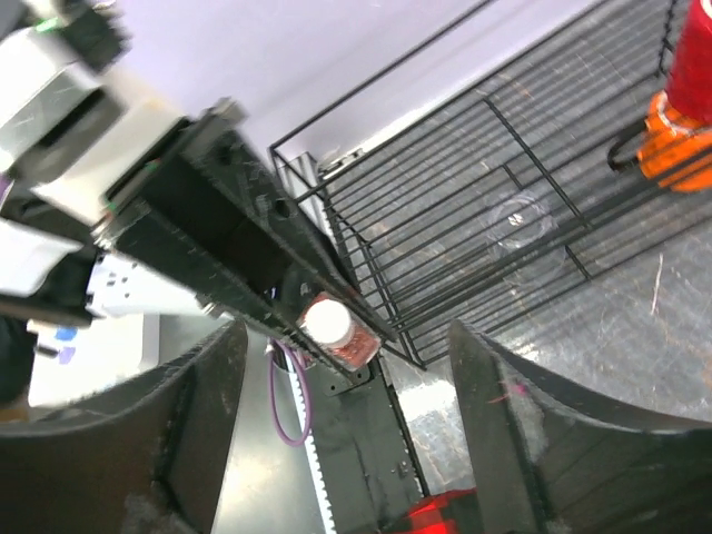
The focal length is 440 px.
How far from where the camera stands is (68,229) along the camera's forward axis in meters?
0.288

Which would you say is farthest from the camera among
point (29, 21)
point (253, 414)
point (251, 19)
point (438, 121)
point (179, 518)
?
point (438, 121)

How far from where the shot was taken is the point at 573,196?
525mm

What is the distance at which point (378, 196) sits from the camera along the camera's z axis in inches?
25.75

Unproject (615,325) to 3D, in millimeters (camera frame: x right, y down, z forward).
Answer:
(277, 61, 457)

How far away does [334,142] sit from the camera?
2.500 feet

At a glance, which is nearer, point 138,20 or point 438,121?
point 138,20

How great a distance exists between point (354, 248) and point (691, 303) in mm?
400

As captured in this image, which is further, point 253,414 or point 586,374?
point 253,414

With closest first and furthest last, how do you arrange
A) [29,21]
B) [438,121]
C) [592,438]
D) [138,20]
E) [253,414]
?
[592,438] < [29,21] < [138,20] < [253,414] < [438,121]

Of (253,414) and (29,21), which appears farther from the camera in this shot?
(253,414)

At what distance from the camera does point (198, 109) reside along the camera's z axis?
24.96 inches

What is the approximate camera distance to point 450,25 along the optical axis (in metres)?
0.633

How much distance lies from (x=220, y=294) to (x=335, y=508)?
42.8 centimetres

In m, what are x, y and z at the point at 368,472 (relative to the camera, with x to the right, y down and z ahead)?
(0.017, 0.242, 0.513)

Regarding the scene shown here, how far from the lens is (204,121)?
173 mm

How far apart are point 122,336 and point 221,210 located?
0.652 m

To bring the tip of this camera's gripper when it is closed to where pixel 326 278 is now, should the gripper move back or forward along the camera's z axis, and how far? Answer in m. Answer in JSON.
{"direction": "forward", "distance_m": 0.050}

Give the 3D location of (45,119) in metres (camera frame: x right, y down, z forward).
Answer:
(-0.090, -0.043, 0.125)

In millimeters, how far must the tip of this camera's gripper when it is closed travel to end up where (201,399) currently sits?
58

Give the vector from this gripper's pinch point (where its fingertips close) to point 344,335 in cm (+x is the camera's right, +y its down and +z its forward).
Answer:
(-0.2, 0.7, 3.0)

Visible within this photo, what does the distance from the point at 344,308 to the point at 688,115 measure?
37.4 centimetres

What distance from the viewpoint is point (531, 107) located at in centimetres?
59.6

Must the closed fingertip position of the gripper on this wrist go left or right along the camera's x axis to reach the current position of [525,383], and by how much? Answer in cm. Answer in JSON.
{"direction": "right", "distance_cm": 3.8}

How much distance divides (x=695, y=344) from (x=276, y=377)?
49.1 cm

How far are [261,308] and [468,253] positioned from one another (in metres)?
0.408

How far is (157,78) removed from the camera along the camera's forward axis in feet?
1.901
